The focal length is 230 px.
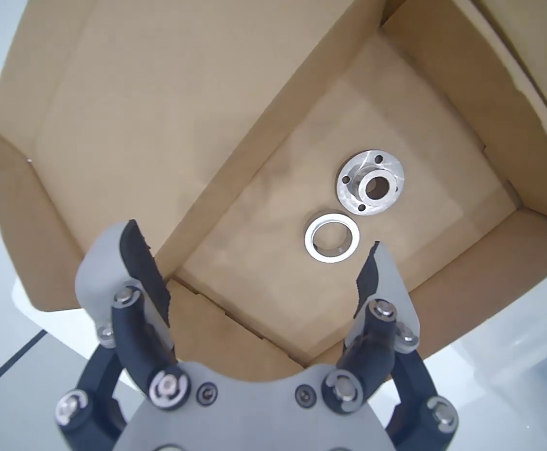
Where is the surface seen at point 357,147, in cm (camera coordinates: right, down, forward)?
(7.1, -6.5, 20.1)

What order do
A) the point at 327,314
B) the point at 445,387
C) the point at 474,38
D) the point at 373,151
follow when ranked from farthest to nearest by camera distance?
the point at 445,387, the point at 327,314, the point at 373,151, the point at 474,38

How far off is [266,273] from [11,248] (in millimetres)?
234

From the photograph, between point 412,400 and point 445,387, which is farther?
point 445,387

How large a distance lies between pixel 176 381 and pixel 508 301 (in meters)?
0.24

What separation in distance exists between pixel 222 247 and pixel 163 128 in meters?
0.12

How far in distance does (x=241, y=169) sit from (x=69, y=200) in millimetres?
177

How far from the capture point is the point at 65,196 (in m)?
0.21

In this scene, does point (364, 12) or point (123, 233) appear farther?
point (364, 12)

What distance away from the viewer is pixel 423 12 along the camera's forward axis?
0.13 metres

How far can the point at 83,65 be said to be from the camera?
0.17m

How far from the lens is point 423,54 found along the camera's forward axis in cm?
16.2

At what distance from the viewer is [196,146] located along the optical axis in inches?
5.96

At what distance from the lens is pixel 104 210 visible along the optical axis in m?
0.19

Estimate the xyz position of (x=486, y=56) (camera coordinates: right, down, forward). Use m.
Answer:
(0.118, -0.094, 0.126)

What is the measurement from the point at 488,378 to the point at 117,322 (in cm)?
44.8

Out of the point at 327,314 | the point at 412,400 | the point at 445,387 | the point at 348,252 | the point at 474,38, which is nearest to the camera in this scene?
the point at 412,400

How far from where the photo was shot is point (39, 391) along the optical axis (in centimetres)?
40.4

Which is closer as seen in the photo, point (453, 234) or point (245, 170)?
point (245, 170)

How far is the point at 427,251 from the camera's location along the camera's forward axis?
233 mm

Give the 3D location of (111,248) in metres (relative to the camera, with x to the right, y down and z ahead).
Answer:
(-0.058, 0.008, 0.077)

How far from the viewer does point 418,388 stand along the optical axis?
0.228 ft

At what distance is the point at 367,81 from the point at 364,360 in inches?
7.74
